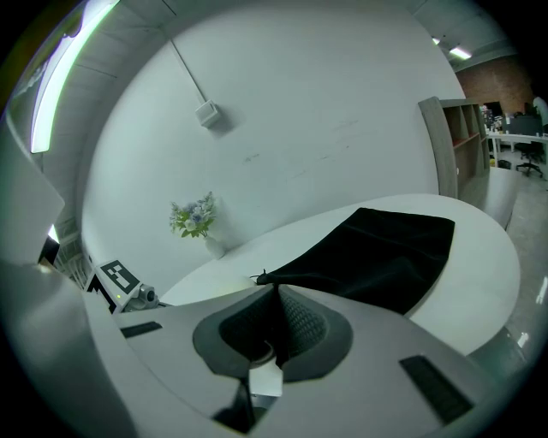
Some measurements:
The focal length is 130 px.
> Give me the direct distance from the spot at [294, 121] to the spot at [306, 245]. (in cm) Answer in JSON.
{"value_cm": 47.9}
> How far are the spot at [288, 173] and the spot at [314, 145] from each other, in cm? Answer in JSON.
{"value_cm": 16.0}
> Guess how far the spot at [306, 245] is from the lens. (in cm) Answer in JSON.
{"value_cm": 35.4}
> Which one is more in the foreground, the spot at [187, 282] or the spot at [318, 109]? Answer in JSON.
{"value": "spot at [318, 109]"}
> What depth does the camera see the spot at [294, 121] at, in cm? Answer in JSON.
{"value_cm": 44.6}
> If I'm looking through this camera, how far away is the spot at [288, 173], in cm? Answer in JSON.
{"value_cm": 51.4}
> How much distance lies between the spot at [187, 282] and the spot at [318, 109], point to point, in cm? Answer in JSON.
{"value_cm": 100.6}
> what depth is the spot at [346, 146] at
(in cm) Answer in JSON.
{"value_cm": 46.1}
